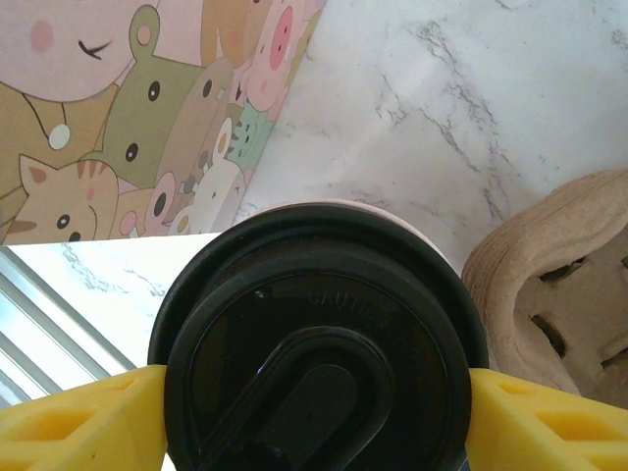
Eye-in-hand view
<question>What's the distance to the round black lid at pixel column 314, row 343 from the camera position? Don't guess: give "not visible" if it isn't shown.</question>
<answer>0.082 metres.</answer>
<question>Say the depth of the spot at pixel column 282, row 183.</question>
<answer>0.223 metres.</answer>
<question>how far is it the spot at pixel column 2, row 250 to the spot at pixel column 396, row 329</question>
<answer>0.265 metres.</answer>
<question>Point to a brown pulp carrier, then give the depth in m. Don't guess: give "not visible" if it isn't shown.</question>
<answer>column 559, row 285, 0.169 metres</answer>
